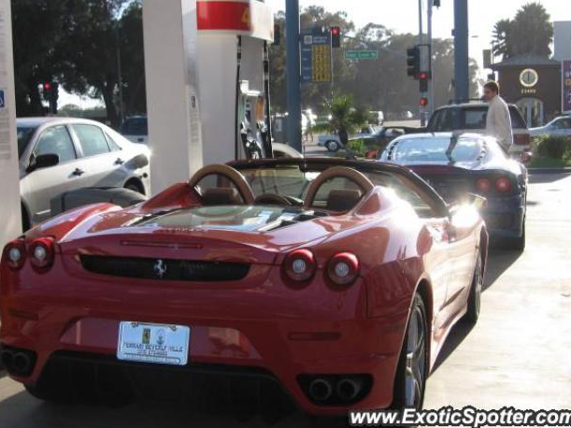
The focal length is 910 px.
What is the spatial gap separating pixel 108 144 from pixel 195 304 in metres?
7.85

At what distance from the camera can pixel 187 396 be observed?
4.01 m

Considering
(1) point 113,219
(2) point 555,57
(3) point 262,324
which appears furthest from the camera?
(2) point 555,57

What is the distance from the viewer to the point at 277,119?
45570mm

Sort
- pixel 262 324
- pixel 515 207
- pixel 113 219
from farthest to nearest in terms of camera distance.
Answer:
pixel 515 207 > pixel 113 219 > pixel 262 324

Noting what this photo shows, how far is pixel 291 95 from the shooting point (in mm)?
20129

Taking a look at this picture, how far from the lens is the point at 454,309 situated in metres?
5.76

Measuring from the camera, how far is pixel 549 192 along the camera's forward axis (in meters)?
18.9

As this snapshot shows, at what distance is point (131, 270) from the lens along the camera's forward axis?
4035mm

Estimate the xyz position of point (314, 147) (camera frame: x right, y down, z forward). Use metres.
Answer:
(1.91, -4.40, 59.82)

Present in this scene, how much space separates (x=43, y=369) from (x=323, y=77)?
25.6 metres

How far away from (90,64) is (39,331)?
52867mm

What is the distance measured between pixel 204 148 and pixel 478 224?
27.7 feet

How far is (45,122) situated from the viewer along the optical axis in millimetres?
10425

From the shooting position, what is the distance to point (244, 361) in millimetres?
3808

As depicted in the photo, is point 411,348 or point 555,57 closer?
point 411,348

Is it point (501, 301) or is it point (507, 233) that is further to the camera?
point (507, 233)

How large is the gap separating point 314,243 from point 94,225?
45.8 inches

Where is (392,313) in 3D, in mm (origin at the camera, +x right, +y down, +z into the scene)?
(469, 435, 3966)

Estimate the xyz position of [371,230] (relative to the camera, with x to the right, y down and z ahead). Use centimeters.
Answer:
(40, 8, 421)

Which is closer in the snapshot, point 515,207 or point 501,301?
point 501,301

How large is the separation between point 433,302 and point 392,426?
0.79 meters

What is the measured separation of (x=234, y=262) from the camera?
3906 millimetres
